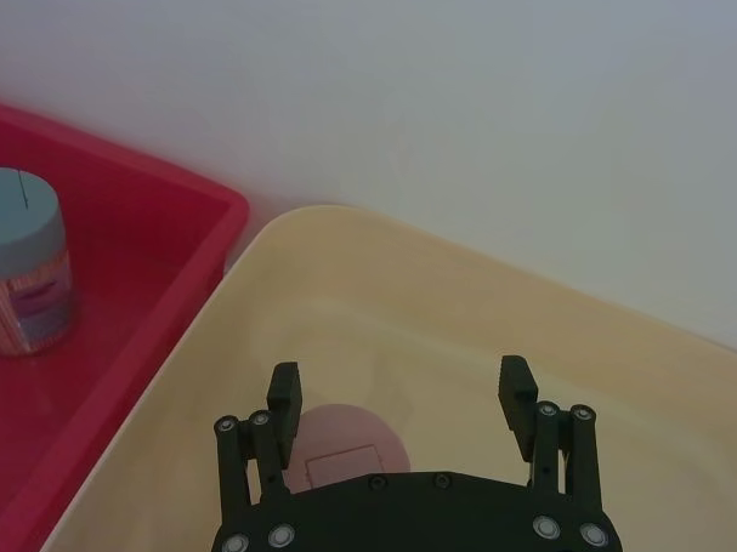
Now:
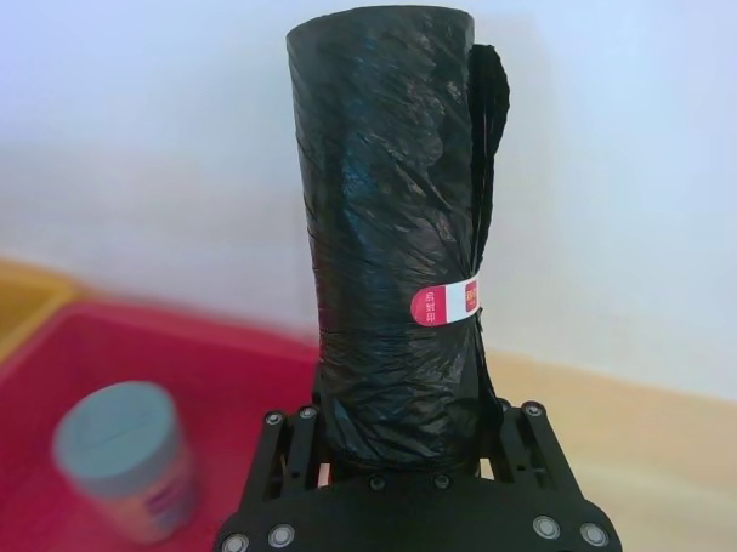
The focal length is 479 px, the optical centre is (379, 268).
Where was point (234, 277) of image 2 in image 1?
[148, 93]
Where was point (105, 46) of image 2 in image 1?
out of view
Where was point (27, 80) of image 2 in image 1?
out of view
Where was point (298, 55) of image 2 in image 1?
moved
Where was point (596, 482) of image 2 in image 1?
[479, 362]
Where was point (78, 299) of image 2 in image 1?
out of view
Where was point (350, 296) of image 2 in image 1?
moved
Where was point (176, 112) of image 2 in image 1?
out of view
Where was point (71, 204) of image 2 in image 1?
out of view
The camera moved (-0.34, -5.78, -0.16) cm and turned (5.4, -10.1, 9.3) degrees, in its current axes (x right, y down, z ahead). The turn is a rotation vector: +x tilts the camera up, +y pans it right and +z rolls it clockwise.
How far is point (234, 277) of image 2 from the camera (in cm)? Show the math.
Same point in image 1: (148, 93)
Lens distortion: small
Without the rotation = (148, 93) rotated by (-5.4, 10.1, -9.3) degrees = (230, 182)
Parallax in y = 182 − 277 = -95 px
Pixels from centre = 182 − 268 = -86 px
Depth = (focal length × move down − pixels from centre × move ahead) / parallax = (479 × (-5.78) − (-86) × (-0.16)) / (-95) = (-2768.62 − 13.76) / (-95) = -2782.38 / (-95) = 29.3 cm
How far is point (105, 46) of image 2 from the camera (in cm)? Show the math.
Same point in image 1: out of view, so can't triangulate
Depth ≈ 21.7 cm
